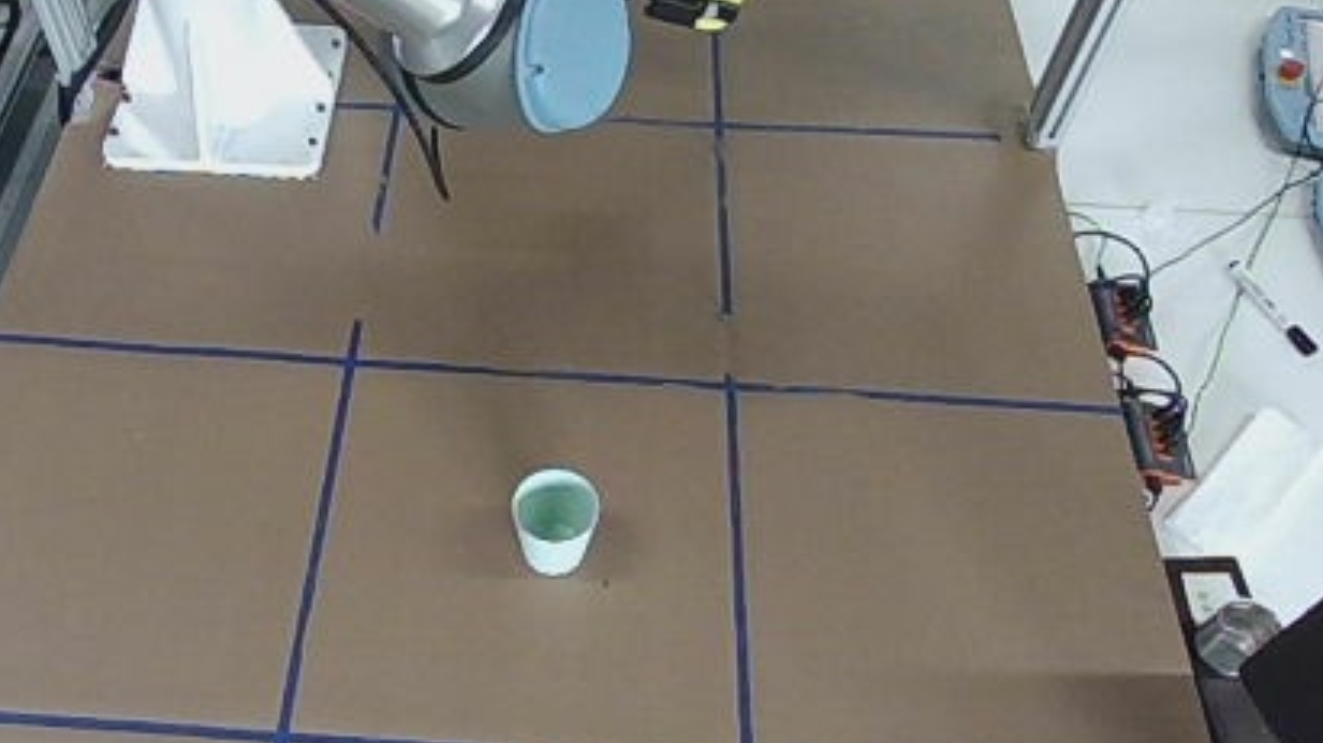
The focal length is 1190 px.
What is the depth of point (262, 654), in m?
1.06
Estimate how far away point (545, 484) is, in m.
1.10
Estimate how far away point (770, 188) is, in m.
1.40
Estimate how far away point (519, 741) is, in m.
1.02
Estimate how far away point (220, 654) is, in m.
1.06
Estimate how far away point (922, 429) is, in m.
1.21
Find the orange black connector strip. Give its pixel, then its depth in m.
(1157, 426), 1.279 m
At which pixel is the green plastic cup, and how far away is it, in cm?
(555, 509), 112.2 cm
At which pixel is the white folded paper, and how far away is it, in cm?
(1257, 487), 126.6 cm
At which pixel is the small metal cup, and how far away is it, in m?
(1228, 641), 1.078 m
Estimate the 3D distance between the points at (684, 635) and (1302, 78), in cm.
126.7
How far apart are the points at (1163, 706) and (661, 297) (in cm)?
61.6
